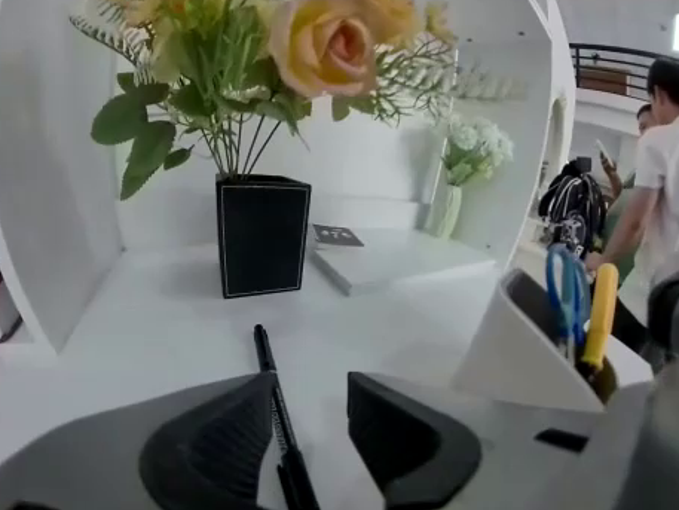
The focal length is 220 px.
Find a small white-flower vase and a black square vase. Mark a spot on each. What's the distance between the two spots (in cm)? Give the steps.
Small white-flower vase: at (447, 204), depth ≈ 45.1 cm
Black square vase: at (262, 211), depth ≈ 20.0 cm
Offset across the image ≈ 36.6 cm
Depth offset = 45.1 - 20.0 = 25.1 cm
Total distance = √(offset across the image² + depth offset²) = √(36.6² + 25.1²) = 44.4 cm
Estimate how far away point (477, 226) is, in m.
0.446
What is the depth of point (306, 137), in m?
0.369
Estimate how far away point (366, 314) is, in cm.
23.0
